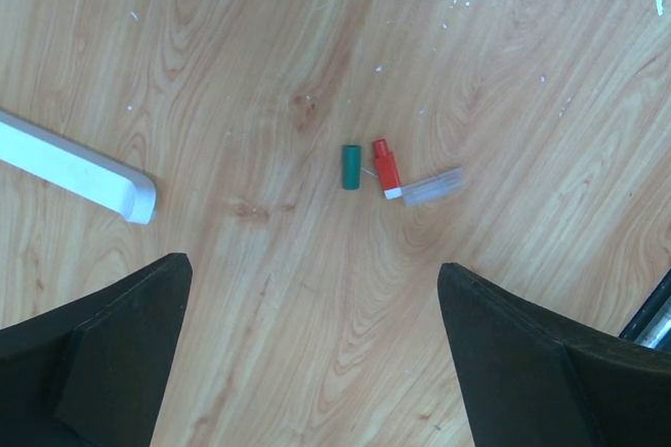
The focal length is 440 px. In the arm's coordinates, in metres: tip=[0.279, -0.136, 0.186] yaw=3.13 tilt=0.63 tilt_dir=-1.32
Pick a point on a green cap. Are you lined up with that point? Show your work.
Green cap: at (351, 150)
Going straight down, the gripper lands at: (358, 177)
Gap right in the image ~ -0.004 m
Gap up in the image ~ 0.019 m
Image right, in the arm's axes = (cos(yaw), sin(yaw)) = (cos(3.13), sin(3.13)) = (-1.000, 0.012)
Image up, in the arm's axes = (-sin(yaw), cos(yaw)) = (-0.012, -1.000)
Move = gap right * image right + gap up * image up = -0.004 * (-1.000, 0.012) + 0.019 * (-0.012, -1.000) = (0.004, -0.019) m
Target = tip + move = (0.279, -0.136) + (0.004, -0.019) = (0.283, -0.155) m
Length of the move = sqrt(0.004**2 + (-0.019)**2) = 0.019 m
Lined up (within 0.02 m)? 0.019 < 0.02, so yes
